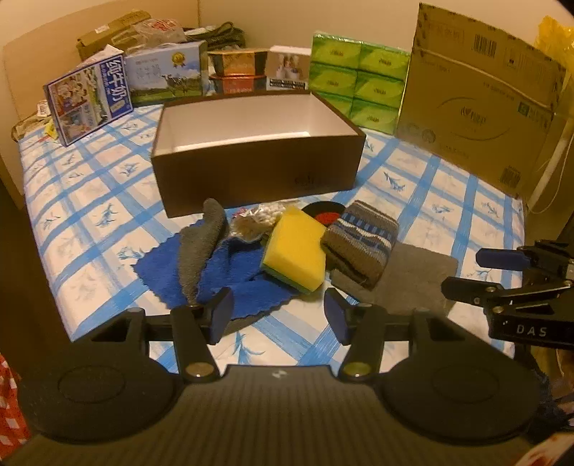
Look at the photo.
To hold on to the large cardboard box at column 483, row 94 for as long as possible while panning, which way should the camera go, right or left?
right
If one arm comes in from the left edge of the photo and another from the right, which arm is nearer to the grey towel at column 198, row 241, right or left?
left
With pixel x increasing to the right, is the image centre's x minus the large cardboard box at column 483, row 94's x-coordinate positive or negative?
negative
